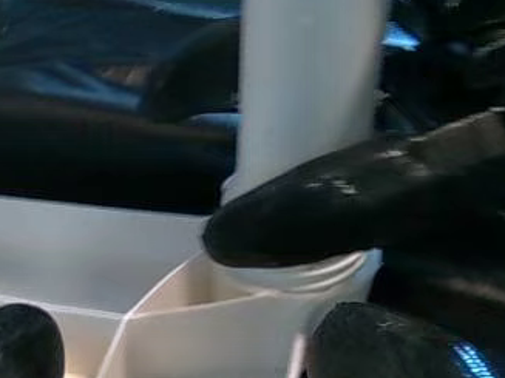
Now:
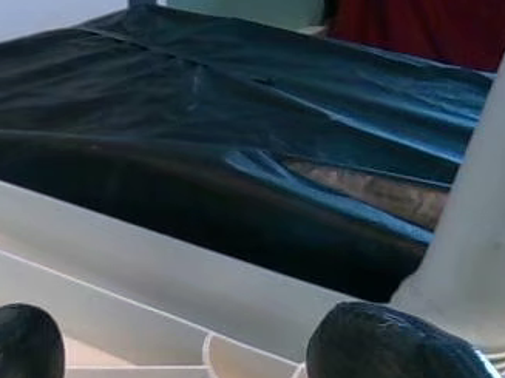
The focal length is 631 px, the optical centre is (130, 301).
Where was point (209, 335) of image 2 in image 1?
hidden
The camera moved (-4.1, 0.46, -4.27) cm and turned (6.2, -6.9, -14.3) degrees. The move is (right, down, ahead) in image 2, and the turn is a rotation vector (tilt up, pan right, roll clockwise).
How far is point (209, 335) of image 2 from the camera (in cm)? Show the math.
In image 1: hidden, so can't triangulate
Estimated depth ≈ 21.2 cm
